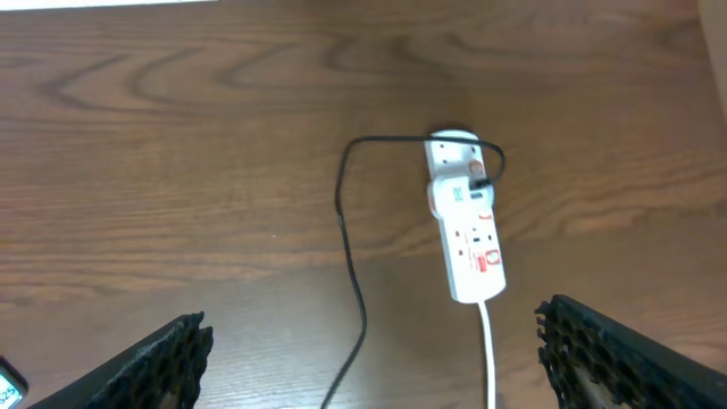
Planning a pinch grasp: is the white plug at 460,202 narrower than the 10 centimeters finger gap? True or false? true
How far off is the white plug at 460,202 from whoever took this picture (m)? 0.409 meters
